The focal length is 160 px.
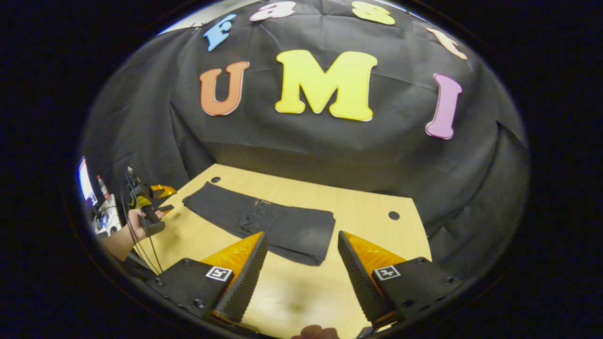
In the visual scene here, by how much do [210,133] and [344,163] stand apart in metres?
0.666

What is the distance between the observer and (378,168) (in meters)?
0.560

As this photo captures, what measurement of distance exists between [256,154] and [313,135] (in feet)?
0.969

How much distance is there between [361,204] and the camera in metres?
0.582

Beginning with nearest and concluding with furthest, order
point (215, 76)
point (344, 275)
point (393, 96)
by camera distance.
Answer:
point (344, 275) < point (393, 96) < point (215, 76)

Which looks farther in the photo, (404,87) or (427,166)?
(427,166)

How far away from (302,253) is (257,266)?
0.318 meters

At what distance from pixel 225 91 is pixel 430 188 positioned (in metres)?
1.073

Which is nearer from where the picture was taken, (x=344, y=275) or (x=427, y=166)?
(x=344, y=275)

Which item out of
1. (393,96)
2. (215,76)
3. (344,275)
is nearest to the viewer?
(344,275)

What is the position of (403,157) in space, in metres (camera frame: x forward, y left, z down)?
(0.500, -0.396, -0.068)

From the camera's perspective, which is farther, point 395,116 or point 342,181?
point 342,181

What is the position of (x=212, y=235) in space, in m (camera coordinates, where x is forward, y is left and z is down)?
(0.402, 0.302, 0.237)

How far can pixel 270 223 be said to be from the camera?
45.4 centimetres

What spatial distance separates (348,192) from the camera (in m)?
0.649

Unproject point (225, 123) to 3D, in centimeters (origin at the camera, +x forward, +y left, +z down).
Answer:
(60.2, 35.4, -25.9)

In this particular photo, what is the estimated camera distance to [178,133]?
67.3 centimetres

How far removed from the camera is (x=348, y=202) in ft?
1.958

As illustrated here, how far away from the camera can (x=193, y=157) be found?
2.592ft

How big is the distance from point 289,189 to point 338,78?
1.769 feet

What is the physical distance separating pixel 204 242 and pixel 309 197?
17.81 inches

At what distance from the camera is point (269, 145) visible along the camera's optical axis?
618mm

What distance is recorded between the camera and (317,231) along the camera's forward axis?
17.29 inches
